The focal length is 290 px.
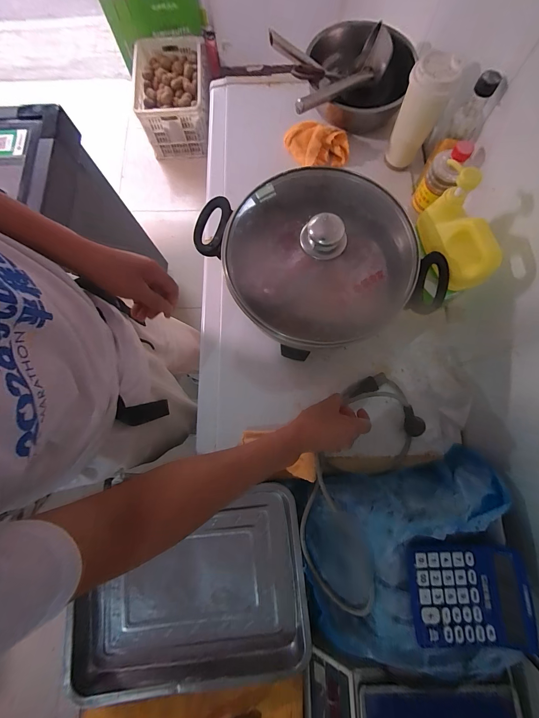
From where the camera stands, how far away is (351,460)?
1.828ft

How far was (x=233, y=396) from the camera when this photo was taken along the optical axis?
59.4cm

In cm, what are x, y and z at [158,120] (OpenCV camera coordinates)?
(-61.6, -133.3, 162.6)

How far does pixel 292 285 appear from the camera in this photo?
47.2cm

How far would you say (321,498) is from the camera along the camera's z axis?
50.2 cm

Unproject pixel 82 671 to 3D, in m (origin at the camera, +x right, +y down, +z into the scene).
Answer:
(-0.305, 0.514, 0.483)

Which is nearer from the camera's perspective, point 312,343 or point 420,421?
point 312,343

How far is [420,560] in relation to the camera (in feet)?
1.270

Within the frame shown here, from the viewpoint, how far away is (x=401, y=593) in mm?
401

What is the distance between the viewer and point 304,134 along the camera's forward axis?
0.671 metres

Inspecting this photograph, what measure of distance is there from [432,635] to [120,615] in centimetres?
50.7

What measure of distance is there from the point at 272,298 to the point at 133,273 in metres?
0.210

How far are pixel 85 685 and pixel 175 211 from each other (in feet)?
6.277

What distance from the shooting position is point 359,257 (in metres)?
0.486

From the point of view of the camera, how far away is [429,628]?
367 mm

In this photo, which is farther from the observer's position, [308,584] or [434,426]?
[434,426]

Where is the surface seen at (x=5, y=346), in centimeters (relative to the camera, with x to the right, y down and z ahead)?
(-22.3, -1.0, 25.2)

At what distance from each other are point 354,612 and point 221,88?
3.977 ft

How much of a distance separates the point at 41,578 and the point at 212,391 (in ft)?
1.272

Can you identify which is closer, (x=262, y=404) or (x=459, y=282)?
(x=459, y=282)

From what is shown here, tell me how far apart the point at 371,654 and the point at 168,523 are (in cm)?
36.3
